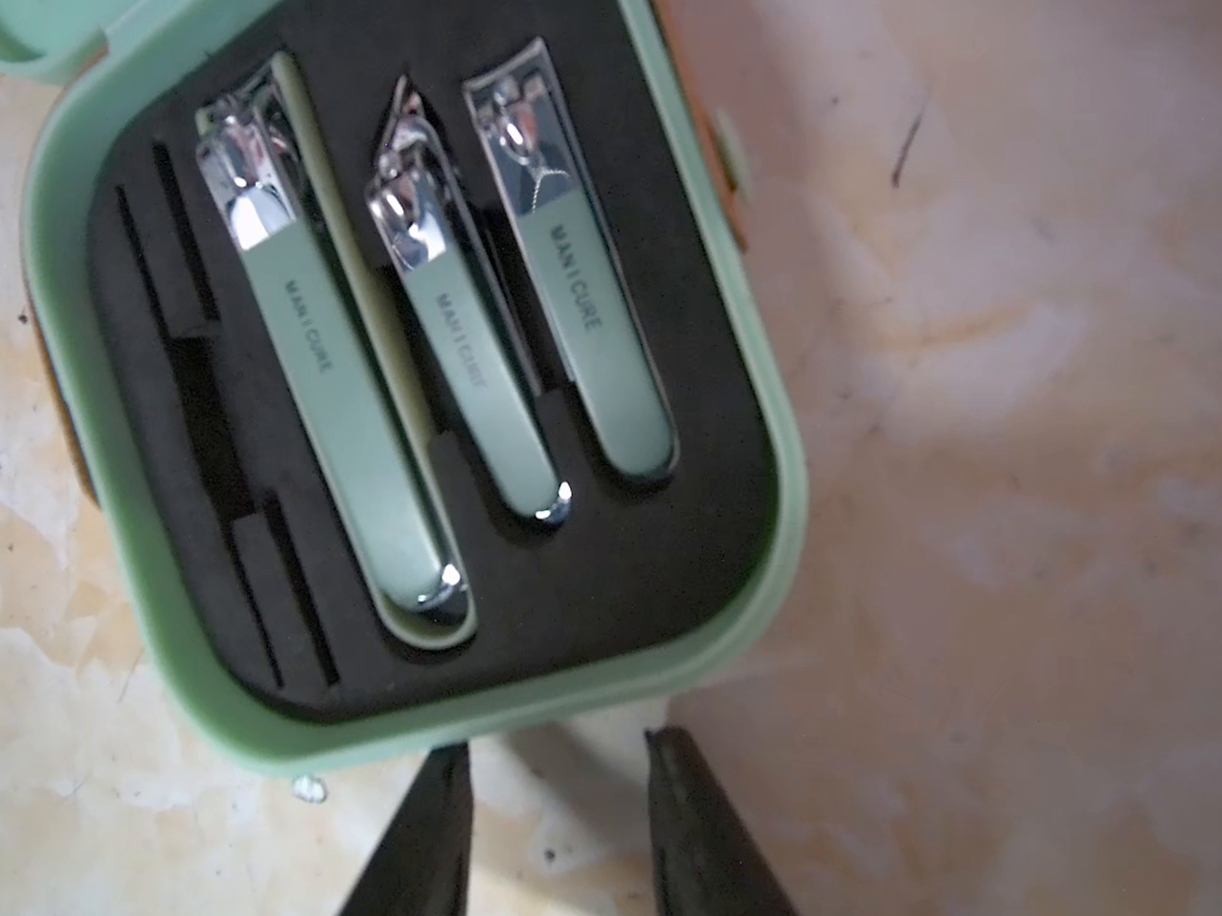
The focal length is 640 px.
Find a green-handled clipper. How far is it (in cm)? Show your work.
Location: (513, 98)
Endpoints: (532, 280), (612, 253)
Apparent span = √((612 − 532)² + (280 − 253)²) = 84 px
Actual span ≈ 1.1 cm
Depth = focal length × actual span ÷ apparent span = 640 × 1.1 ÷ 84 = 8.4 cm
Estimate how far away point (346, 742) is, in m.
0.104
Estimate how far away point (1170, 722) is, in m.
0.078
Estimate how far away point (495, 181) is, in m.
0.089
